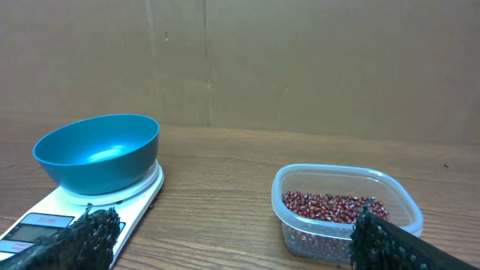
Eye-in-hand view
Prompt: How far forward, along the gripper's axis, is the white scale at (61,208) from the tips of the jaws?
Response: 18.7 centimeters

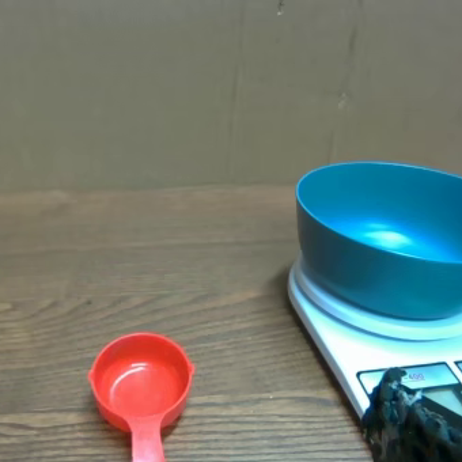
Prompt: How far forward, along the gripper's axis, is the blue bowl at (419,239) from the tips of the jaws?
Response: 29.1 centimeters

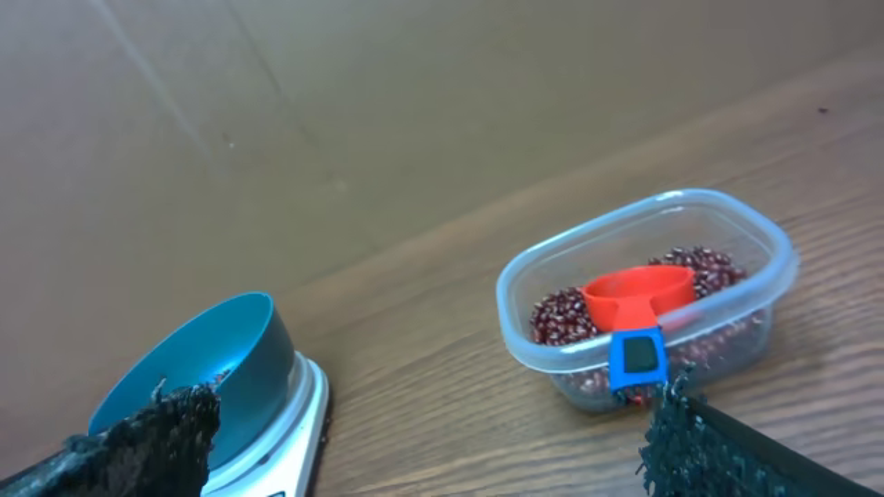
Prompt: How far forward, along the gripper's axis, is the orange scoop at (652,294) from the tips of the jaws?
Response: 14.1 centimeters

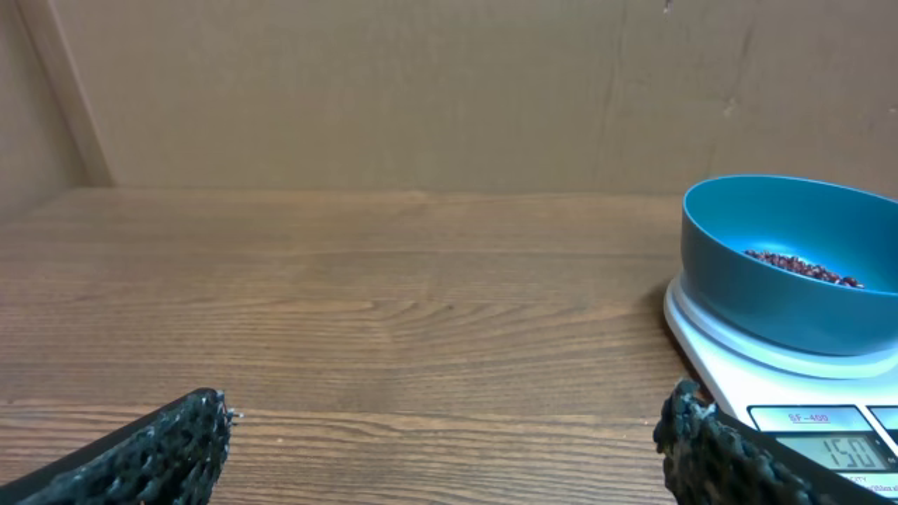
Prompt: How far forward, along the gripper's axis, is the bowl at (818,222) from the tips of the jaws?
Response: 27.2 centimeters

